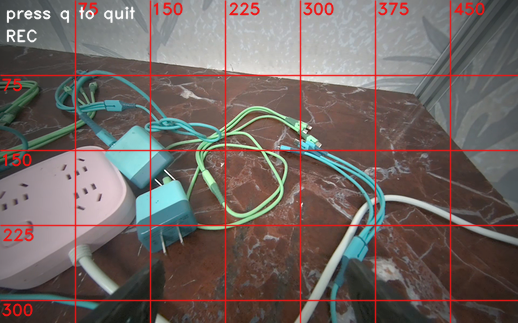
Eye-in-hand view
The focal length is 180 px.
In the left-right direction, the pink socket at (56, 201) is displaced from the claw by 160 mm to the left.
